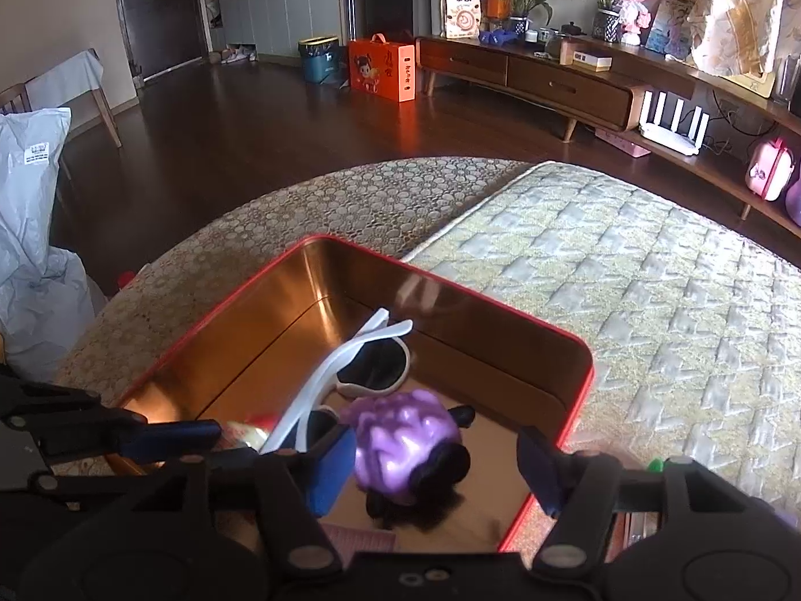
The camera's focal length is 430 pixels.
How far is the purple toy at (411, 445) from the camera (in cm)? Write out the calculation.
Physical span ≈ 4.7 cm
Edges: (403, 392), (420, 497)
Span in pixels = √((420 − 403)² + (497 − 392)²) = 106 px
Distance = focal length × physical span ÷ span in pixels = 430 × 4.7 ÷ 106 = 19.1 cm
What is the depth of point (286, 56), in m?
2.71
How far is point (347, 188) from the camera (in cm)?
42.3
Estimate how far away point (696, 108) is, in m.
1.22
